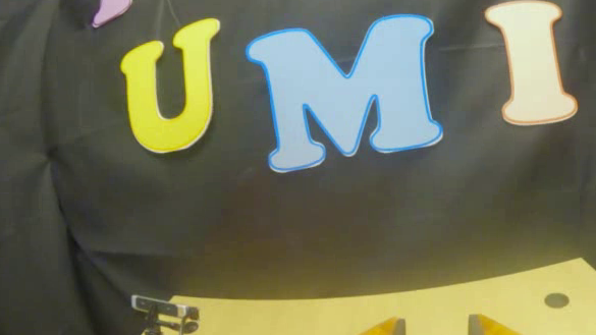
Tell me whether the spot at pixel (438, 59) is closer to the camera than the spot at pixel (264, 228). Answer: Yes
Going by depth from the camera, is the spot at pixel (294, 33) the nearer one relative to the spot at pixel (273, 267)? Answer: Yes
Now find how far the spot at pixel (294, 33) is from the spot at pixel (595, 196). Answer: 0.790 m
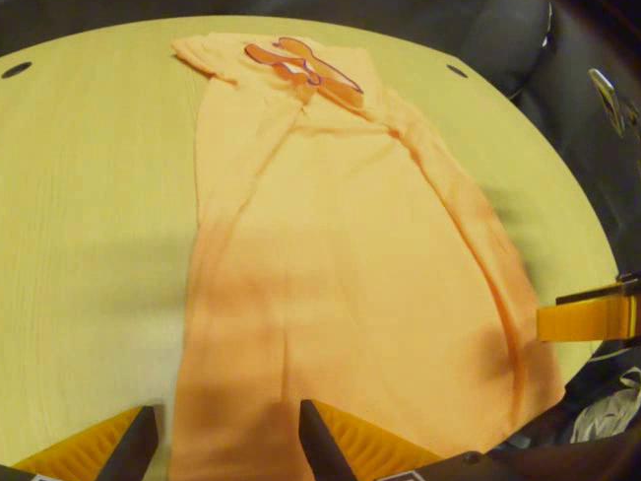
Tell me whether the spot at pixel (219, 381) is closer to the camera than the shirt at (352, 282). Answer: Yes
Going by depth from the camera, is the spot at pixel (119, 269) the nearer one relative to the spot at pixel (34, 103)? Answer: Yes
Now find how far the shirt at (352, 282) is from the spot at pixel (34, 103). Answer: 0.431 m
